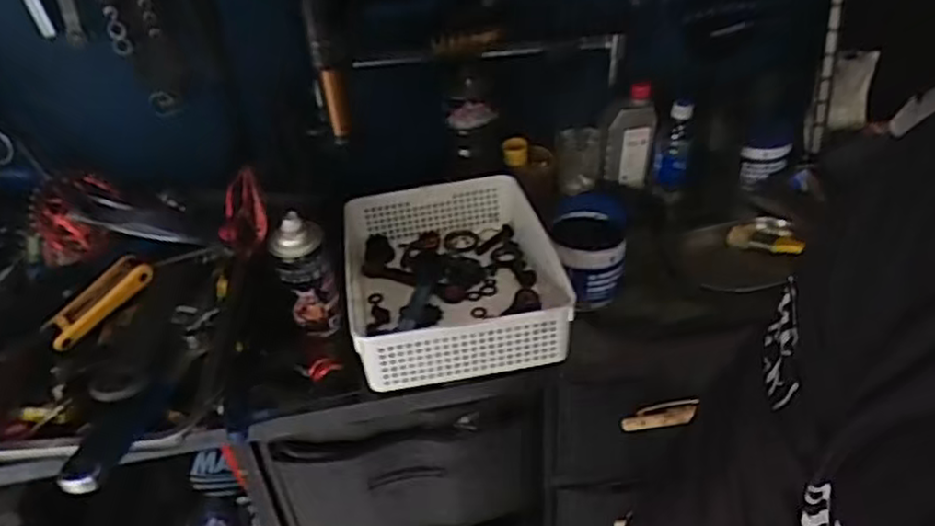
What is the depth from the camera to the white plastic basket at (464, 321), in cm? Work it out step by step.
Edges: (347, 318), (570, 280)
Actual size across the view ≈ 28.7 cm
Apparent size = √((570 - 347)² + (318 - 280)²) = 226 px
Focal length ≈ 700 px
Distance from the camera = focal length · actual size / apparent size = 700 · 28.7 / 226 = 88.9 cm
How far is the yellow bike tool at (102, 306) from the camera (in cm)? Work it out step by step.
Edges: (51, 345), (150, 263)
Actual size across the view ≈ 14.7 cm
Apparent size = √((150 - 51)² + (345 - 263)²) = 129 px
Distance from the camera = focal length · actual size / apparent size = 700 · 14.7 / 129 = 79.8 cm
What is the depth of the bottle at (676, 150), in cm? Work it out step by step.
Edges: (681, 98), (667, 191)
Actual size across the view ≈ 14.1 cm
Apparent size = √((681 - 667)² + (191 - 98)²) = 94 px
Distance from the camera = focal length · actual size / apparent size = 700 · 14.1 / 94 = 105.0 cm
